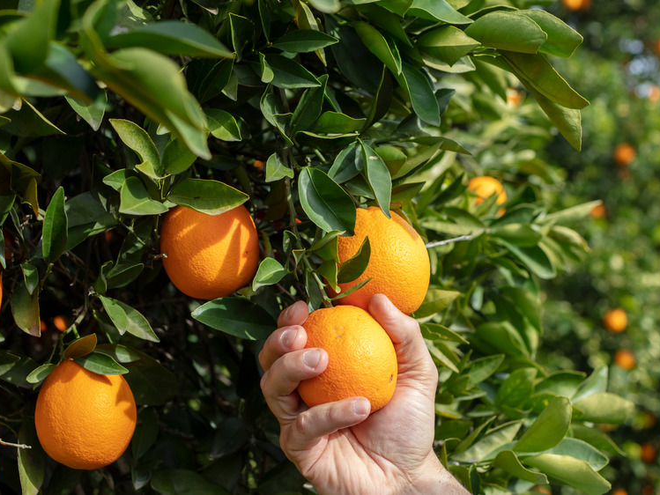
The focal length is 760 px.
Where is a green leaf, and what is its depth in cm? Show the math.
Location: (172, 40)
Endpoints: (107, 38), (234, 54)
Size in the image = √((234 − 107)² + (54 − 38)²) = 128 px
True size ≈ 8.0 cm
Distance from the camera = focal length × true size ÷ size in the image = 760 × 8.0 ÷ 128 = 47.5 cm
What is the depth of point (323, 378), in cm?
70.7
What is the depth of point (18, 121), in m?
0.697
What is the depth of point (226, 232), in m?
0.714
